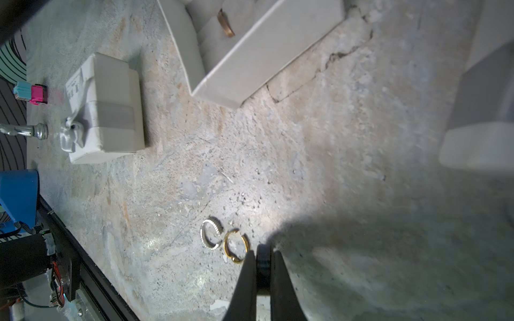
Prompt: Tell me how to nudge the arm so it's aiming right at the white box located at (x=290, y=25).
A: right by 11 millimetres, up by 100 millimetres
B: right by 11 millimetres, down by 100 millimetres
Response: A

